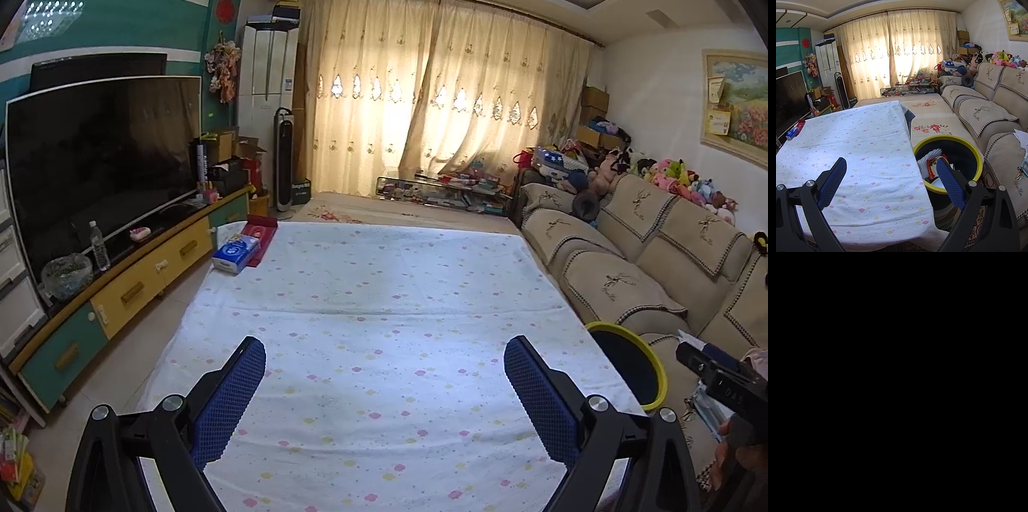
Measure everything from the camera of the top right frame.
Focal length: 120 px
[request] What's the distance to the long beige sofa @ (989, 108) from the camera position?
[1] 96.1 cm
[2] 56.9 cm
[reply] [1]
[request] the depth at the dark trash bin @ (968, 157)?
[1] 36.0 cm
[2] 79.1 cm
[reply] [1]
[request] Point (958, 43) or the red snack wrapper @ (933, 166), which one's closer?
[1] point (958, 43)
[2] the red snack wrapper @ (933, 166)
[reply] [2]
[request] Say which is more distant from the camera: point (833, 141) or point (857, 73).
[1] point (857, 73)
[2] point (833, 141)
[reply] [1]
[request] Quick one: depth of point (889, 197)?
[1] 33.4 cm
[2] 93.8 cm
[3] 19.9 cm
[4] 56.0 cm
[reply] [3]
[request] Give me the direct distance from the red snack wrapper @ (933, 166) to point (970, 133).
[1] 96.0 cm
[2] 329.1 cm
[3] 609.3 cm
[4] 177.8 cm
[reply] [1]
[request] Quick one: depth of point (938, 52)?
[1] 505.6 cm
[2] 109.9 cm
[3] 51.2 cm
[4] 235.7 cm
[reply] [4]
